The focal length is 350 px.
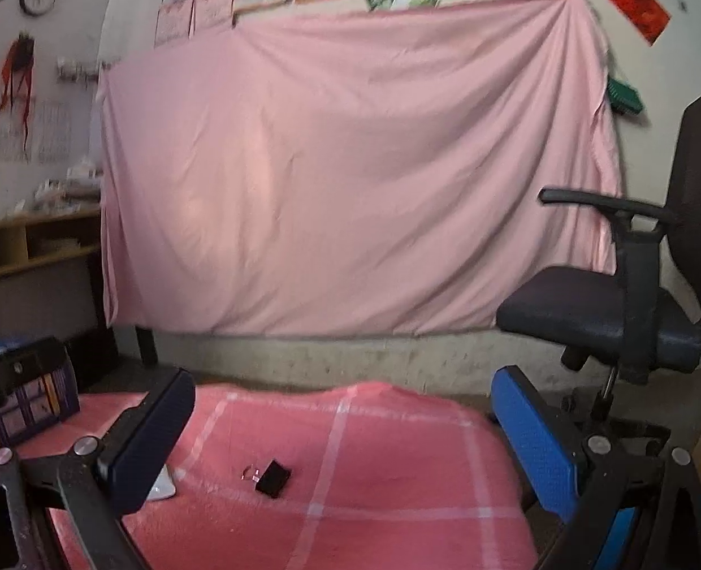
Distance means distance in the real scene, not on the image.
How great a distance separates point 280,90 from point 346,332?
32.90 inches

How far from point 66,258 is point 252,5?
113.2cm

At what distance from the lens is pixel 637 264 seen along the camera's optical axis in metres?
0.348

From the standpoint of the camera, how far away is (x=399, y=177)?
1.007m

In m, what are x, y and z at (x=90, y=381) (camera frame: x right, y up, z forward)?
(-1.152, -0.447, 1.183)

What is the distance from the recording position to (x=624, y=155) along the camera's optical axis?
2.785 ft

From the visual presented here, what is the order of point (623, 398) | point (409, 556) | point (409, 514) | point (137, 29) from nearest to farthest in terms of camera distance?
point (409, 556) → point (409, 514) → point (623, 398) → point (137, 29)

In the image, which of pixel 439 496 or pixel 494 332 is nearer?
pixel 439 496

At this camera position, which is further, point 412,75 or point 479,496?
point 412,75

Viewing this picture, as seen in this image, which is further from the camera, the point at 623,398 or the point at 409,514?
the point at 623,398

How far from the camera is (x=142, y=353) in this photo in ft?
4.338

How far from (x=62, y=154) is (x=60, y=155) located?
0.013 meters

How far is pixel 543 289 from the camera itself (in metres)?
0.641

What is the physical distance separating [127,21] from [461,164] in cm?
164.6

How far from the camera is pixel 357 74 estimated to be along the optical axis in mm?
947

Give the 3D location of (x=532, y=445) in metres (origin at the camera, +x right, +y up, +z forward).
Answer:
(0.050, -0.044, 0.078)

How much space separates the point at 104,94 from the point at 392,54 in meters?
1.150

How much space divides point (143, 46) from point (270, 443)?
5.376ft

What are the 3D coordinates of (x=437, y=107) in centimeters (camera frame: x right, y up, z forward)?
(26.5, 53.0, 92.2)

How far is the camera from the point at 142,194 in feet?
3.620

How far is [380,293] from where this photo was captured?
3.552 feet

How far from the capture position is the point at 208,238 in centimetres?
112.7

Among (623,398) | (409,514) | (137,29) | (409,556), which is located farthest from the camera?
(137,29)
